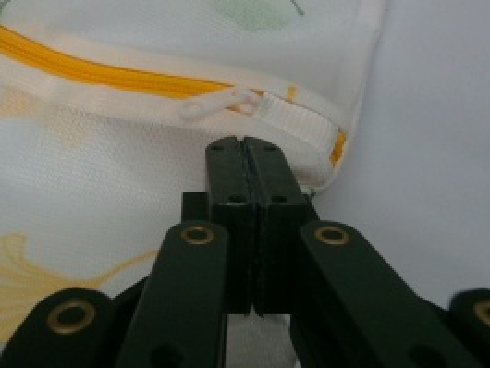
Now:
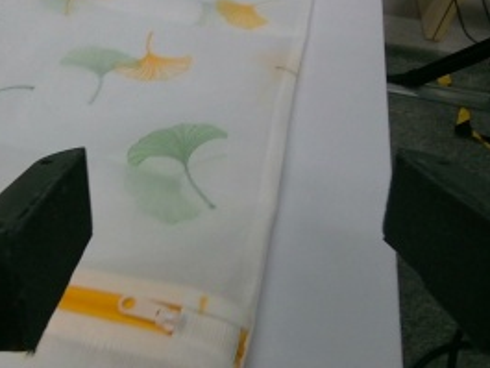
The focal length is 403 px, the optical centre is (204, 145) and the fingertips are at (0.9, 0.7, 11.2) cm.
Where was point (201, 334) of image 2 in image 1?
[289, 120]
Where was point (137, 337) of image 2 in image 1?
[206, 114]
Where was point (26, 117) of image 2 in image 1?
out of view
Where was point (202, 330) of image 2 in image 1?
[291, 116]
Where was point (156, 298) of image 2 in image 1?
[231, 82]
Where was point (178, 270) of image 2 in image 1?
[259, 60]
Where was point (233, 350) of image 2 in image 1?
[330, 145]
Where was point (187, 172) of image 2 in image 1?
out of view
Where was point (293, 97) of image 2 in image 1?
out of view
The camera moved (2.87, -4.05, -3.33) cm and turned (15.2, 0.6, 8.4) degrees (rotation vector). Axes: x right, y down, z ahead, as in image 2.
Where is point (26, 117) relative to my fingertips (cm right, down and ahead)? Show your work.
Same point in image 1: out of view, so can't triangulate
Depth by eye: about 25.2 cm
Right of the camera = (x - centre x) * depth / focal length = (26 - 204) * 25.2 / 403 = -11.1 cm
Down from the camera = (y - centre y) * depth / focal length = (117 - 145) * 25.2 / 403 = -1.8 cm
Offset = (right, down, depth) - fingertips = (-11.1, -1.8, 25.2) - (0.9, 0.7, 11.2) = (-12.0, -2.5, 14.0) cm
Would closing now pinch that exact spot? no
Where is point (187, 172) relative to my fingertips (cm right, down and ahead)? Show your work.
Same point in image 1: out of view, so can't triangulate
Depth by eye: about 22.4 cm
Right of the camera = (x - centre x) * depth / focal length = (187 - 204) * 22.4 / 403 = -0.9 cm
Down from the camera = (y - centre y) * depth / focal length = (172 - 145) * 22.4 / 403 = 1.5 cm
Offset = (right, down, depth) - fingertips = (-0.9, 1.5, 22.4) - (0.9, 0.7, 11.2) = (-1.8, 0.8, 11.2) cm
Would closing now pinch that exact spot? no
